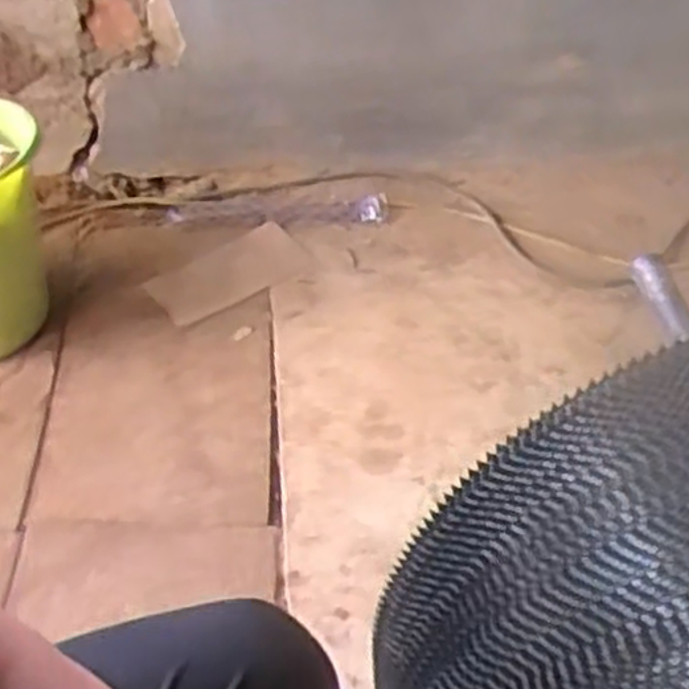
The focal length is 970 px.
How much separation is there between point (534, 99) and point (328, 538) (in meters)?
0.78

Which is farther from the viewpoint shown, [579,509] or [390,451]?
[390,451]

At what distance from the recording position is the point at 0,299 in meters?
1.18

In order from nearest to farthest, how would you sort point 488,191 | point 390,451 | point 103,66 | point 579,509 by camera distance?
point 579,509 < point 390,451 < point 103,66 < point 488,191

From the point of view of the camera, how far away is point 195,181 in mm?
1424

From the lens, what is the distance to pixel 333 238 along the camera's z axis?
139.5cm

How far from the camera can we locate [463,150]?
4.869 feet

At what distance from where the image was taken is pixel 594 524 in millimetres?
456

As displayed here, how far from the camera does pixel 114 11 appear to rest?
1232 millimetres

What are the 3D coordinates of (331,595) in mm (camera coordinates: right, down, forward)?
(-14, 262, 1034)

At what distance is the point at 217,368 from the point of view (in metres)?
1.26

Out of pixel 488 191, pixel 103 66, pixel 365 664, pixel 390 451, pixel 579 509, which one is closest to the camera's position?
pixel 579 509

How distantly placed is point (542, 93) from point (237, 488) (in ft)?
2.57

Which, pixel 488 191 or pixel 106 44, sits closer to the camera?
pixel 106 44

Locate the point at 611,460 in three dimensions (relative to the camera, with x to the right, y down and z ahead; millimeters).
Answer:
(125, 54, 464)

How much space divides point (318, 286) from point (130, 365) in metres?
0.28

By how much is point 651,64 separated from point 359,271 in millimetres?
569

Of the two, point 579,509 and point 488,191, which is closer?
point 579,509

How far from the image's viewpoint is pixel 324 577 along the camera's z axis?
104.9 cm

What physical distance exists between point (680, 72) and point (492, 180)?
0.33m

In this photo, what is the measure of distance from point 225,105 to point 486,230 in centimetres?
41.6

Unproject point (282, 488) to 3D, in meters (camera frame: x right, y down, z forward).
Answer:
(-0.073, 0.168, 1.144)

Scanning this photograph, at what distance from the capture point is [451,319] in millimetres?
1315
